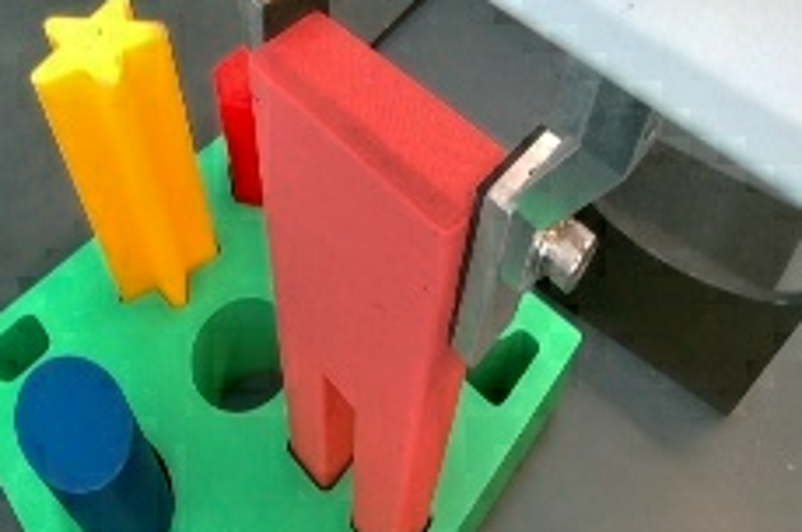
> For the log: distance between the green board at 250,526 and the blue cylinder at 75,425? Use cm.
7.6
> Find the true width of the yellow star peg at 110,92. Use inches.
2.1
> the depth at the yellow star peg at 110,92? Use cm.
21.2
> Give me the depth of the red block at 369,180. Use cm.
12.4
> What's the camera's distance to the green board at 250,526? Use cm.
23.1
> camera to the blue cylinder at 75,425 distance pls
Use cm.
19.8
